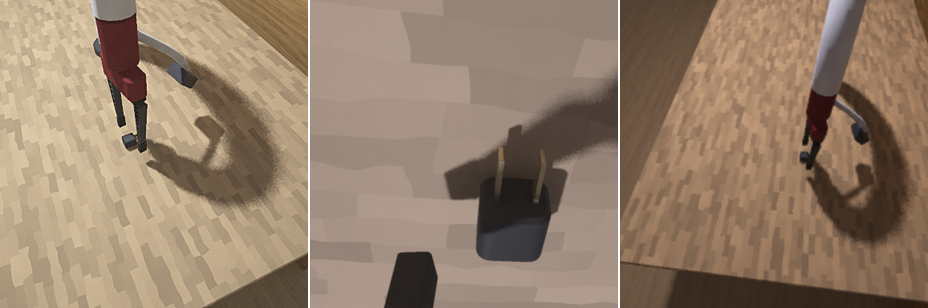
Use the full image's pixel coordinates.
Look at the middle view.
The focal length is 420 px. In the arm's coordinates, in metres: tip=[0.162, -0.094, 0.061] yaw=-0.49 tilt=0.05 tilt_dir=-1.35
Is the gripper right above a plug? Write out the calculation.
Plug: at (513, 215)
Spot straight below the gripper: (540, 235)
Gap right in the picture: about -0.009 m
Gap up in the picture: about 0.009 m
Picture right, in the arm's axes = (cos(yaw), sin(yaw)) = (cos(-0.49), sin(-0.49)) = (0.882, -0.471)
Picture up, in the arm's axes = (-sin(yaw), cos(yaw)) = (0.471, 0.882)
Move = gap right * picture right + gap up * picture up = -0.009 * (0.882, -0.471) + 0.009 * (0.471, 0.882) = (-0.004, 0.012) m
Goal = tip + move = (0.162, -0.094) + (-0.004, 0.012) = (0.158, -0.082) m
Distance to move = sqrt((-0.004)^2 + 0.012^2) = 0.013 m
Lined up (within 0.02 m)? 0.013 < 0.02, so yes
